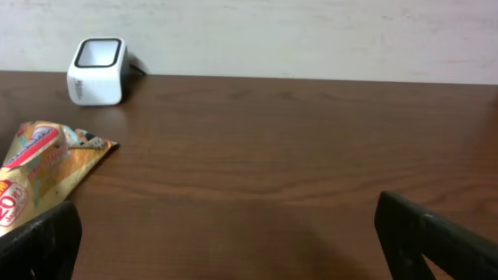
[request] Is the snack bag at (54,153) less than 400 mm away from the gripper tips or not?
A: Yes
B: No
[reply] A
